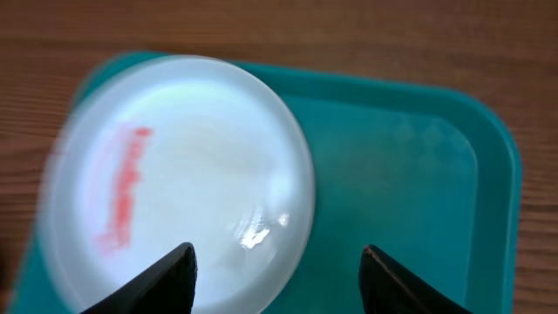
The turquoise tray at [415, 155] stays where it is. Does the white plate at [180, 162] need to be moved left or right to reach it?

right

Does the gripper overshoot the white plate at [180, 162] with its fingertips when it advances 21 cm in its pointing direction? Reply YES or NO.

YES

